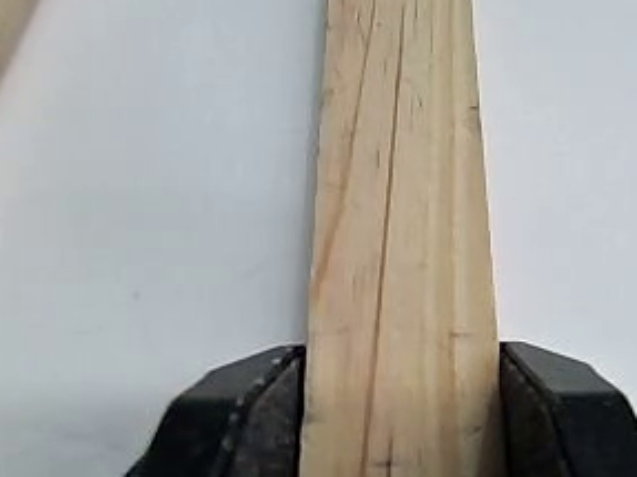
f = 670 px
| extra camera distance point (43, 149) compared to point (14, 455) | 3.0cm. |
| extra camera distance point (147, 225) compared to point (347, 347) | 2.9cm. |
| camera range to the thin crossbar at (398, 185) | 11.3cm. |
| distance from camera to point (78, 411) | 10.4cm. |
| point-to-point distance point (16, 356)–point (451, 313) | 6.8cm. |
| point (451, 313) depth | 9.7cm. |
